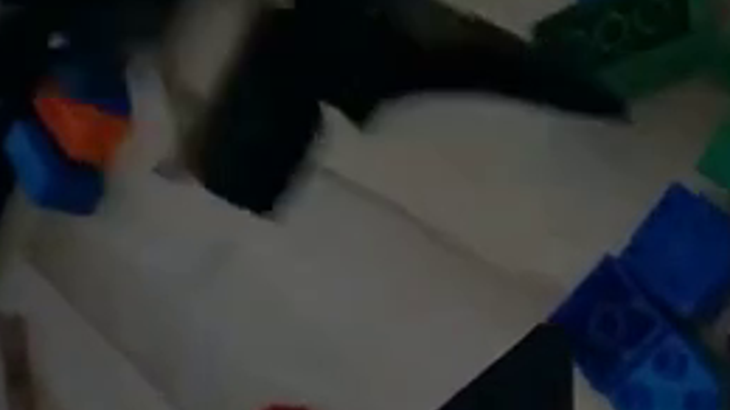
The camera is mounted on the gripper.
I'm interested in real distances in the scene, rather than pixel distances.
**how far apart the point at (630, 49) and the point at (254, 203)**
About 13.9 cm.

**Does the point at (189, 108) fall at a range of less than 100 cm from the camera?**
Yes.

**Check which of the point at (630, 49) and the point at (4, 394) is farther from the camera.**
The point at (4, 394).

